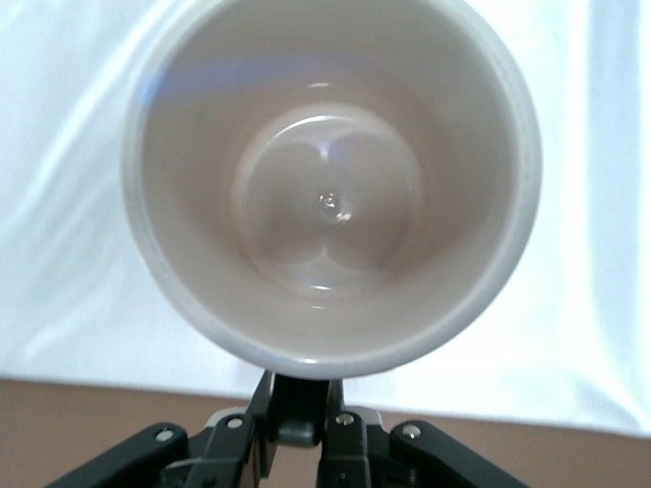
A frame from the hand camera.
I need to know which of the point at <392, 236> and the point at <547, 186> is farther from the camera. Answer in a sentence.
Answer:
Of the point at <392, 236> and the point at <547, 186>, the one with the larger depth is the point at <547, 186>.
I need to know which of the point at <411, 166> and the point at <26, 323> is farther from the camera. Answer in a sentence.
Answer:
Of the point at <411, 166> and the point at <26, 323>, the one with the larger depth is the point at <26, 323>.
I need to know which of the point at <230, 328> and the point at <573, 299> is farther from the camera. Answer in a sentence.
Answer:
Of the point at <230, 328> and the point at <573, 299>, the one with the larger depth is the point at <573, 299>.
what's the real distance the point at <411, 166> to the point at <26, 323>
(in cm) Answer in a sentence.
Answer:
The actual distance between the point at <411, 166> and the point at <26, 323> is close to 24.7cm.
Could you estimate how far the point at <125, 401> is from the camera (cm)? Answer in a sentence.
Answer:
The camera sees the point at <125, 401> at a depth of 23.4cm.
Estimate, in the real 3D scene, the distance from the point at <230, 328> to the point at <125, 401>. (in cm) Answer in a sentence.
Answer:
Measured point to point, the point at <230, 328> and the point at <125, 401> are 18.1cm apart.
